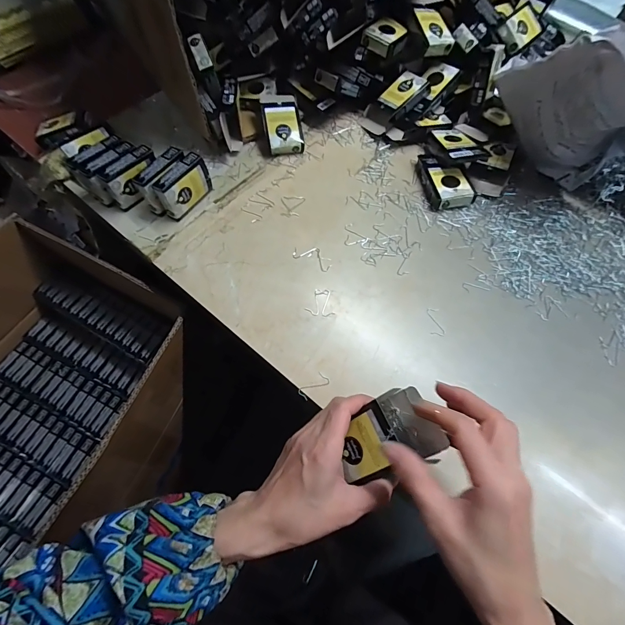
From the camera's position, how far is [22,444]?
55.7 centimetres

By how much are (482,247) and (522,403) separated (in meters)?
0.204

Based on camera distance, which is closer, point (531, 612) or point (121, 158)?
point (531, 612)

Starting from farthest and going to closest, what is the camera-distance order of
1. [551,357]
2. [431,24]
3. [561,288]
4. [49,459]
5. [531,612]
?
[49,459] → [431,24] → [561,288] → [551,357] → [531,612]

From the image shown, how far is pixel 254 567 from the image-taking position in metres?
0.451

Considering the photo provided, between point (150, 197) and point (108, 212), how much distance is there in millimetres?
79

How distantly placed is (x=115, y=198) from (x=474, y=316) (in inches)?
19.02

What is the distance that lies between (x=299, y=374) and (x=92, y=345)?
18.04 inches

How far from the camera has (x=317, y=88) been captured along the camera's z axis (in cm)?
53.6

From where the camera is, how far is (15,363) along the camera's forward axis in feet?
1.994

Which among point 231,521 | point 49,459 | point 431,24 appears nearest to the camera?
point 231,521

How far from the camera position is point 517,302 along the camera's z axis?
422 millimetres

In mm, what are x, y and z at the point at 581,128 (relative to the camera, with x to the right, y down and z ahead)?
(313, -215, 401)

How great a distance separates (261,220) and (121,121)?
278 mm

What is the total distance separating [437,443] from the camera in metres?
0.269

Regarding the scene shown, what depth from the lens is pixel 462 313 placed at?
1.360 ft

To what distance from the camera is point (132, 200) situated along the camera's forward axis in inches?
18.37

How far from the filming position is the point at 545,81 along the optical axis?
0.412 m

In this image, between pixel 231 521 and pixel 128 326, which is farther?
pixel 128 326

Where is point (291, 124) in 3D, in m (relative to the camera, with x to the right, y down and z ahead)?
(-0.031, -0.278, 0.509)

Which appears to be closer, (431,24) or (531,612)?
(531,612)

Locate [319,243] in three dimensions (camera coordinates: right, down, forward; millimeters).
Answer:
(10, -91, 455)

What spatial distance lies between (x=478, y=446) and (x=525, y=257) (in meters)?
0.322
